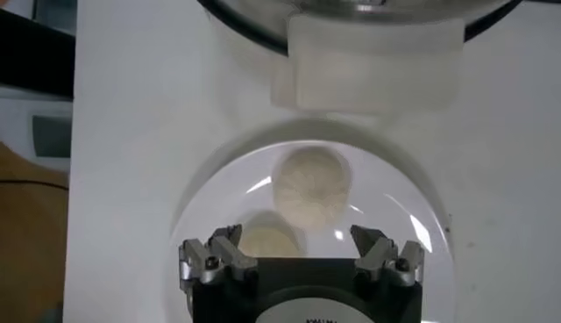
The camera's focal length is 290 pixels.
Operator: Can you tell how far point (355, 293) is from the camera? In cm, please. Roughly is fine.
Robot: approximately 14cm
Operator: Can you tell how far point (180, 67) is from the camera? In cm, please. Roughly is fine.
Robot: approximately 33cm
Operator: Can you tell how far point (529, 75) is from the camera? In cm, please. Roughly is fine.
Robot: approximately 32cm
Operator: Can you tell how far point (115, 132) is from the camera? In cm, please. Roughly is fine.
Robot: approximately 33cm
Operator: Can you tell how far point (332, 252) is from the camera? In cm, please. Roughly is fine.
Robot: approximately 32cm
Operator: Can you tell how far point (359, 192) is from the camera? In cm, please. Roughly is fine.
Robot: approximately 32cm
